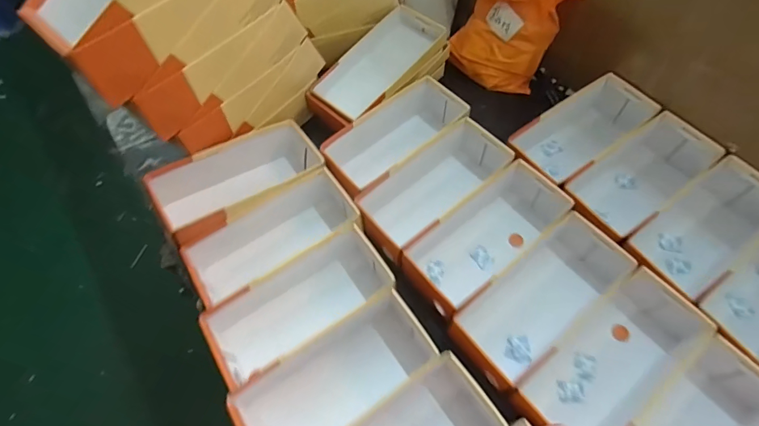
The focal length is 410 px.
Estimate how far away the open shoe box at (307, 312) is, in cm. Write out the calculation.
Opposite edges: (213, 356), (375, 248)
True size: about 31.6 cm
Size in pixels = sqrt((375 - 213)^2 + (356 - 248)^2) = 195 px
Depth = focal length * true size / size in pixels = 410 * 31.6 / 195 = 66.4 cm
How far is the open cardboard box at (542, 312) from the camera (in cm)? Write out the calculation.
Opposite edges: (473, 361), (604, 233)
True size: about 28.8 cm
Size in pixels = sqrt((604 - 473)^2 + (361 - 233)^2) = 183 px
Depth = focal length * true size / size in pixels = 410 * 28.8 / 183 = 64.5 cm
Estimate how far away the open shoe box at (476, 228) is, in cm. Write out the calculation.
Opposite edges: (419, 291), (548, 179)
True size: about 29.0 cm
Size in pixels = sqrt((548 - 419)^2 + (291 - 179)^2) = 171 px
Depth = focal length * true size / size in pixels = 410 * 29.0 / 171 = 69.5 cm
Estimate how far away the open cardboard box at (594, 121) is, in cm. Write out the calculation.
Opposite edges: (530, 162), (634, 87)
True size: about 25.1 cm
Size in pixels = sqrt((634 - 530)^2 + (162 - 87)^2) = 128 px
Depth = focal length * true size / size in pixels = 410 * 25.1 / 128 = 80.4 cm
